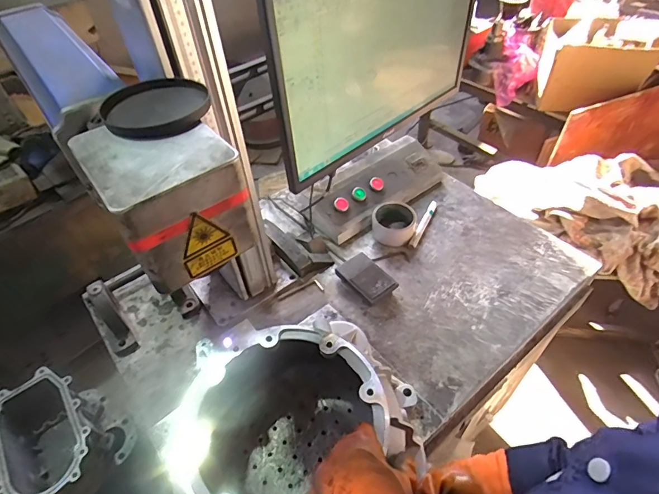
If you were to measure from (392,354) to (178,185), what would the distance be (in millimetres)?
496

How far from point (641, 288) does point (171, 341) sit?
1.223 m

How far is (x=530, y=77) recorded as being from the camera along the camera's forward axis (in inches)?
80.40

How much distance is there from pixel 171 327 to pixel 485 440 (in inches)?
43.97

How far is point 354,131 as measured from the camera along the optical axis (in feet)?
2.229

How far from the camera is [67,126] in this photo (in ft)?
1.316

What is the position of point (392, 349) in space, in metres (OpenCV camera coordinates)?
(0.106, 0.172, 0.685)

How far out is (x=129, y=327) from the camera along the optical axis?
2.405 ft

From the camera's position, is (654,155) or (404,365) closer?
(404,365)

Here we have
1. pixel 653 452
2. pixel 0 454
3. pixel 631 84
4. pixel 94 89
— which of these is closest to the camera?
pixel 653 452

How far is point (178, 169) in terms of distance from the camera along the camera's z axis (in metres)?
0.295

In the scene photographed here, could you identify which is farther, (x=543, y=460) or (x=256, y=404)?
(x=256, y=404)

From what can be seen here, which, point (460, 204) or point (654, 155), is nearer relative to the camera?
point (460, 204)

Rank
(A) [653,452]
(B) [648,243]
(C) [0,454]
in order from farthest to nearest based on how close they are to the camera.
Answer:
(B) [648,243]
(C) [0,454]
(A) [653,452]

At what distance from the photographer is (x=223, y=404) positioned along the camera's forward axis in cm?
60.7

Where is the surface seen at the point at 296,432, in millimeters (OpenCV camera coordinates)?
(-48, 270, 596)

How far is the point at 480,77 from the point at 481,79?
0.85 inches

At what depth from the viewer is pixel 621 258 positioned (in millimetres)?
1068

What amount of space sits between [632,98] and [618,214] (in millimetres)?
899

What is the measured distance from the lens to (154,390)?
65.3 cm

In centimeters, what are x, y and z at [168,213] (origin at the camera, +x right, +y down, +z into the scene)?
(-11.5, -2.4, 29.3)

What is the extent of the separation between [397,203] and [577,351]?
1173 mm

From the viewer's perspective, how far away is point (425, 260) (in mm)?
827
